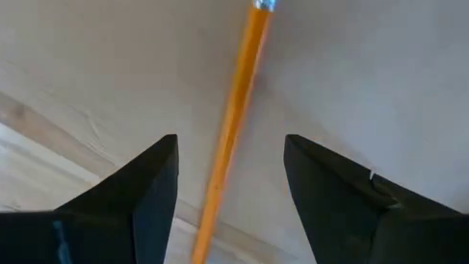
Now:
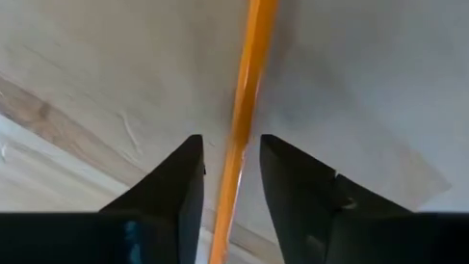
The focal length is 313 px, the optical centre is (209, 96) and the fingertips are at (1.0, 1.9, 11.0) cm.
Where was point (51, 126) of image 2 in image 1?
[28, 124]
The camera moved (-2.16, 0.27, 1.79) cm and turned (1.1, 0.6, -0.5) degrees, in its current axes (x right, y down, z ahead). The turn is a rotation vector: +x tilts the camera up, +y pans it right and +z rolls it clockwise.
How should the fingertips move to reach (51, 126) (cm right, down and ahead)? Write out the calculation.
In image 1: (28, 124)
Lens distortion: small
Corrected for the turn = (28, 124) rotated by (-1.1, -0.6, 0.5) degrees = (23, 129)
Disparity in x = 23 - 51 = -28 px
Pixels from centre = 23 - 209 = -186 px
Depth = (focal length · move right - pixels from centre · move ahead) / disparity = (313 · (-2.16) - (-186) · 1.79) / (-28) = (-676.08 - (-332.94)) / (-28) = -343.14 / (-28) = 12.3 cm
Right of the camera = (x - centre x) · depth / focal length = (51 - 209) · 12.3 / 313 = -6.2 cm
Down from the camera = (y - centre y) · depth / focal length = (126 - 96) · 12.3 / 313 = 1.2 cm
From the fingertips = (right, down, depth) - fingertips = (-6.2, 1.2, 12.3) - (1.0, 1.9, 11.0) = (-7.2, -0.7, 1.3) cm
Between the fingers? no
